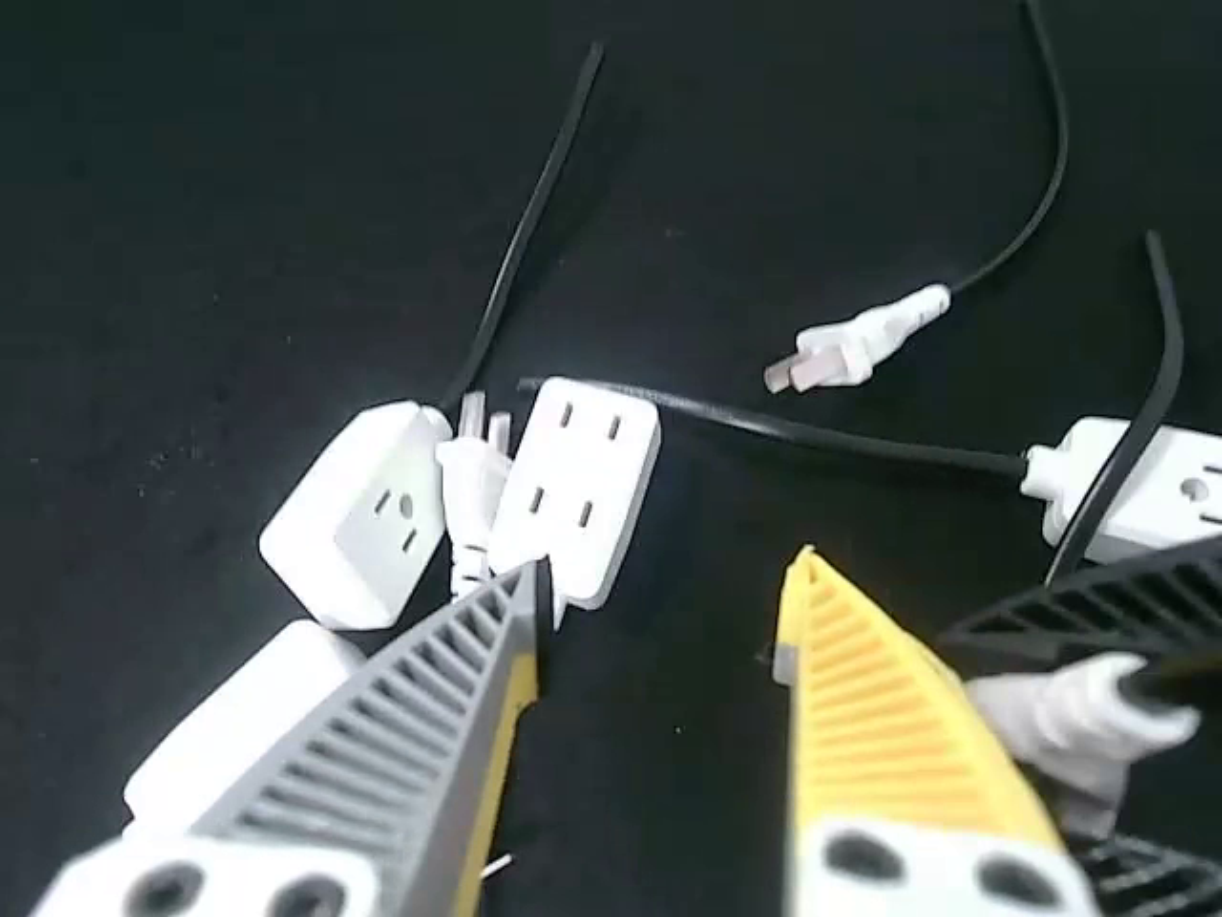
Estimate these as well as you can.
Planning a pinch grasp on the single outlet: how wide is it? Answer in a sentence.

The single outlet measures 0.033 meters across.

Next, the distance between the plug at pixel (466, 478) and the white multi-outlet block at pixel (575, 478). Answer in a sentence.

Measured in 3D, the distance from the plug to the white multi-outlet block is 0.026 meters.

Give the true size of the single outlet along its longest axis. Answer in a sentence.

In the real world, the longest dimension of the single outlet is about 0.056 meters.

